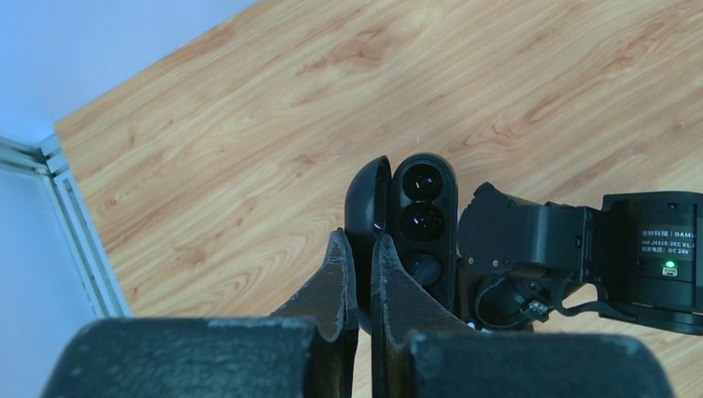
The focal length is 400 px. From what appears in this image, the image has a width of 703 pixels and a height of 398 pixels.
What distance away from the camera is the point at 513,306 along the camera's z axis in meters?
0.320

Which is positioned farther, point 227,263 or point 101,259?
point 101,259

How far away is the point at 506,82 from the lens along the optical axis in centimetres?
49.5

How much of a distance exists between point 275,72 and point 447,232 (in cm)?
46.2

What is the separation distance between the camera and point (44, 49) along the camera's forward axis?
0.482m

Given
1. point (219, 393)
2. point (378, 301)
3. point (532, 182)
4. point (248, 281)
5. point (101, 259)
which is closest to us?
point (219, 393)

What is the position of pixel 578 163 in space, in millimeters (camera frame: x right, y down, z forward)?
(270, -42, 466)

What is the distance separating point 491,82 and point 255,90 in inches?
12.19

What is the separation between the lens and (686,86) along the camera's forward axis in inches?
18.10

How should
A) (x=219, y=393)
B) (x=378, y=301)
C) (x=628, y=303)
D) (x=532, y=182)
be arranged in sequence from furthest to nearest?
(x=532, y=182), (x=628, y=303), (x=378, y=301), (x=219, y=393)

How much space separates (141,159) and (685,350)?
69.5 centimetres

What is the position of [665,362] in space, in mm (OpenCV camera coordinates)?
(340, 177, 419)

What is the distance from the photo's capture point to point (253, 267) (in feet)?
1.668

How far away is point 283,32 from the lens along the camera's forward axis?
0.555 metres

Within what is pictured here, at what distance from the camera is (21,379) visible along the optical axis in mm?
443

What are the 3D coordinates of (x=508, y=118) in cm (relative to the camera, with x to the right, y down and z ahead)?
(19.4, -10.0, 48.8)

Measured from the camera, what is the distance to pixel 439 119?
50.2cm

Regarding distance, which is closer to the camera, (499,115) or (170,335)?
(170,335)

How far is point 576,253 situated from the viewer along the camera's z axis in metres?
0.252

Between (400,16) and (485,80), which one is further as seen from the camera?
(400,16)

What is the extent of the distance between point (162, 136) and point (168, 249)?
154 mm

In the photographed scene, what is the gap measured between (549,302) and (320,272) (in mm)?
265

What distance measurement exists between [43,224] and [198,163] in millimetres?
249
